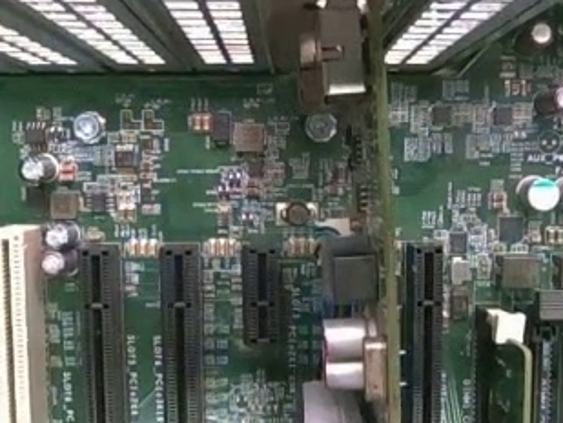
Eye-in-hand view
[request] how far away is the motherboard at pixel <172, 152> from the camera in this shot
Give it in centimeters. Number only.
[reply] 18.5
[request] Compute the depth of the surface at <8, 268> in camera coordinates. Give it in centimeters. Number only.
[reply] 17.4
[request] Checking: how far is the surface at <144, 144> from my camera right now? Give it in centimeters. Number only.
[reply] 18.5
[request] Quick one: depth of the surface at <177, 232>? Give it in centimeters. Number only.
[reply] 18.6
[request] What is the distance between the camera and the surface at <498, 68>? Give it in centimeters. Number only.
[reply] 18.4
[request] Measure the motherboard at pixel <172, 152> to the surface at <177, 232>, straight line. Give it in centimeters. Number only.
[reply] 2.1
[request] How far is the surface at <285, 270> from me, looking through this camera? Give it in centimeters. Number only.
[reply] 18.6
